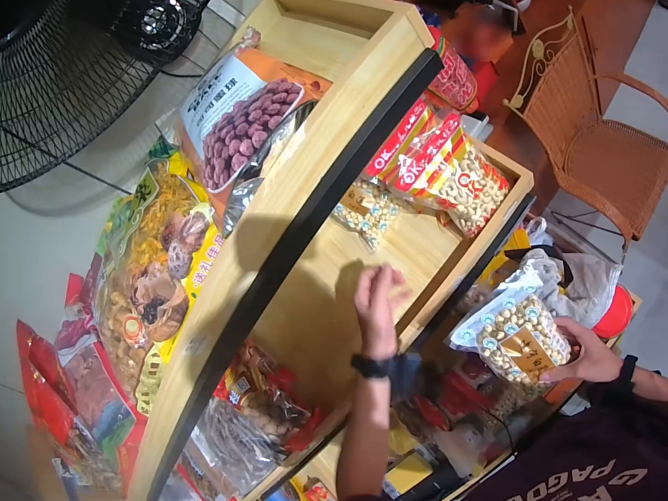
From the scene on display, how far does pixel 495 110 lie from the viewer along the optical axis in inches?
35.20

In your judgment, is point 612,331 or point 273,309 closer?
point 612,331

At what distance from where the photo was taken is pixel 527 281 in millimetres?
396

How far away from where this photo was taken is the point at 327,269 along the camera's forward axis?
2.522 ft

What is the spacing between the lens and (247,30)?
0.435 meters

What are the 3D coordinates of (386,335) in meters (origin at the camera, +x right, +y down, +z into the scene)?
(0.075, 0.127, 0.476)

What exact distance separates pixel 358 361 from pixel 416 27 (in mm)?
440

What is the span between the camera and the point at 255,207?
0.313 metres

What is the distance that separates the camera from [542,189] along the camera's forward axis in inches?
50.83

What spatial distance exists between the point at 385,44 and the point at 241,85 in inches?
6.47

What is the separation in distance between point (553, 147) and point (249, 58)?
38.96 inches

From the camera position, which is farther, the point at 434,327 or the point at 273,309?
the point at 273,309

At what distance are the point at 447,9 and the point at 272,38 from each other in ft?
2.034

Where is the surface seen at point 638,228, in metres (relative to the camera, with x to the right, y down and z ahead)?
(1.031, -0.054, 0.770)

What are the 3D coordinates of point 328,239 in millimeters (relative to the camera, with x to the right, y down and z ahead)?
(-14, -25, 774)

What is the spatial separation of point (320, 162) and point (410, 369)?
34.0cm

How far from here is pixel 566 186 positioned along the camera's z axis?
797mm

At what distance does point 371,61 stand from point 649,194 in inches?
46.48

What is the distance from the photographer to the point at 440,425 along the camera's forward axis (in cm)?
78.2

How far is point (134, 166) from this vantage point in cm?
52.1
